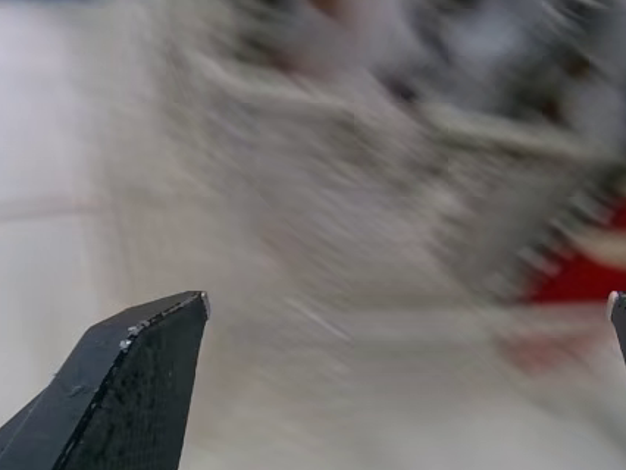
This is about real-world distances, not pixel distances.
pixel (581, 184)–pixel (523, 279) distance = 0.063 metres
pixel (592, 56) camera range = 0.246 metres
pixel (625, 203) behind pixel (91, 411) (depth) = 0.201 metres
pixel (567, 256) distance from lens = 0.292 metres
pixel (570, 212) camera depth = 0.276 metres
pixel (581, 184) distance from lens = 0.265 metres
